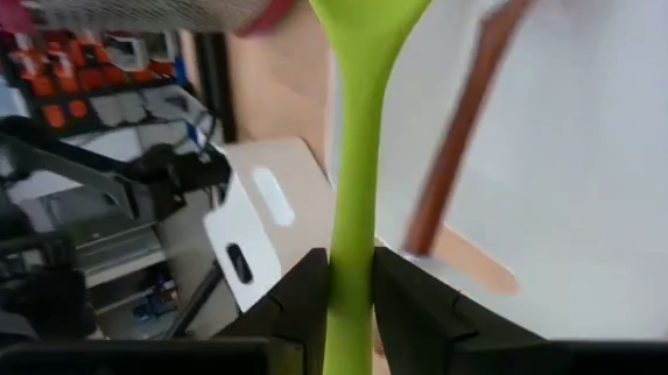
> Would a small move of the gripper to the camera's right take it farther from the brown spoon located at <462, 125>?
no
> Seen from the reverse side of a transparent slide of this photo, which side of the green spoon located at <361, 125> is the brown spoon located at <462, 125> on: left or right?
left
